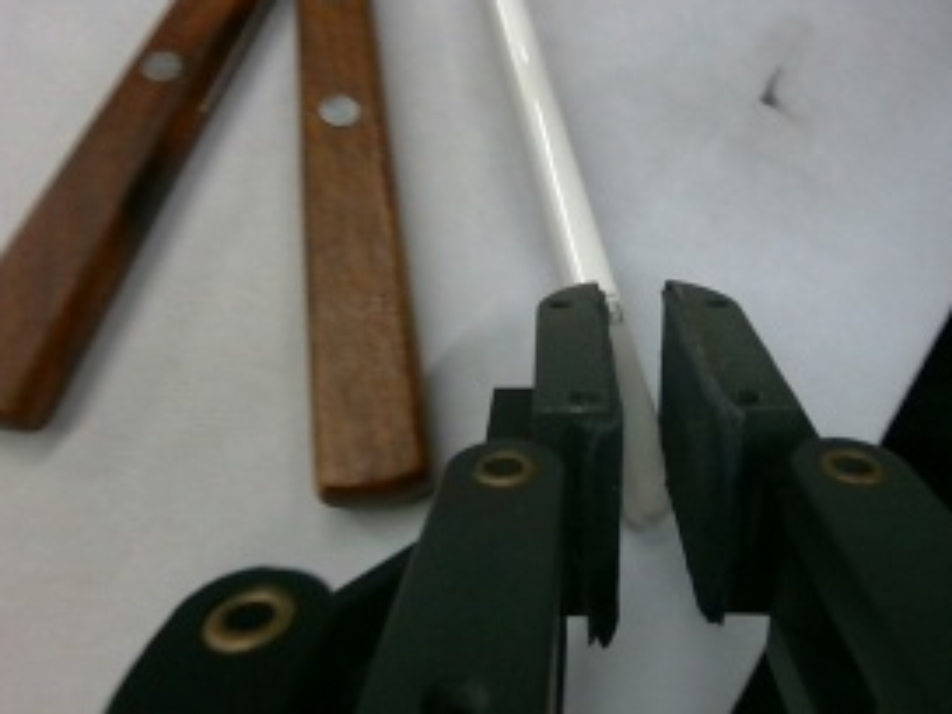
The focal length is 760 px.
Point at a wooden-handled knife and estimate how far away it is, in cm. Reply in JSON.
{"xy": [372, 460], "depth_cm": 10.2}
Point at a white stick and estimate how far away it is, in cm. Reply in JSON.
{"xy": [558, 176], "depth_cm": 12.8}
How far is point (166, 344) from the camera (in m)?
0.117
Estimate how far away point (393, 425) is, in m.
0.104
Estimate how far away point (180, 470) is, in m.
0.110
